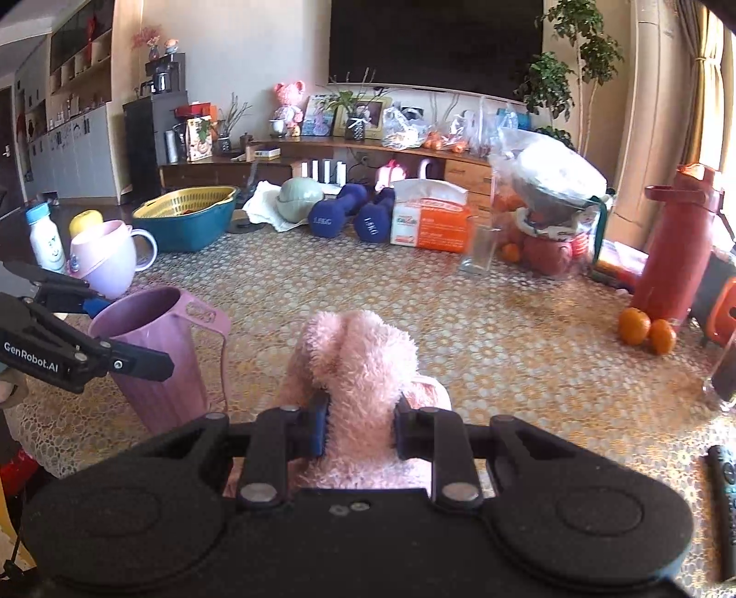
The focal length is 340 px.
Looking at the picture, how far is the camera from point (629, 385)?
301 mm

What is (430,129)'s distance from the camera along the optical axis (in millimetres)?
1670

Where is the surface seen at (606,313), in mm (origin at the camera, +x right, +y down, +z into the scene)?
(369, -2, 422)

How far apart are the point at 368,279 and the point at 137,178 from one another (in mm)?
2740

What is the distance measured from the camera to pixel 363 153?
6.366ft

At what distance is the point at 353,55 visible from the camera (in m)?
1.566

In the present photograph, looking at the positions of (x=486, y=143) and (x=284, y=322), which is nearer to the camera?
(x=284, y=322)

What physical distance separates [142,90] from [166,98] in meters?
0.456

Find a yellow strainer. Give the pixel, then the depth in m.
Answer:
(188,215), 0.455 m

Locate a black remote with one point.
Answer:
[724, 487]

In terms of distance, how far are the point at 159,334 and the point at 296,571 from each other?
0.584 ft

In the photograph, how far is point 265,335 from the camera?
1.173 ft

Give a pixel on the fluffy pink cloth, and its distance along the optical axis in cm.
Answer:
[359,368], 12.1 cm

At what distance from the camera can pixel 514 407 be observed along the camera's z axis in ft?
0.937

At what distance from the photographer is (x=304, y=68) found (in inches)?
68.54

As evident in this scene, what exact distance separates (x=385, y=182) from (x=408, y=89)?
2.050ft

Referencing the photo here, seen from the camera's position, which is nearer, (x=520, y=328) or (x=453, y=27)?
(x=520, y=328)

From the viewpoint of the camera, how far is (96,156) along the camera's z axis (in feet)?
7.179

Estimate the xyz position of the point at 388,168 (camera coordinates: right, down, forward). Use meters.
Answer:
(0.140, -0.772, 1.697)

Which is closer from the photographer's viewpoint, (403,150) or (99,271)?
(99,271)
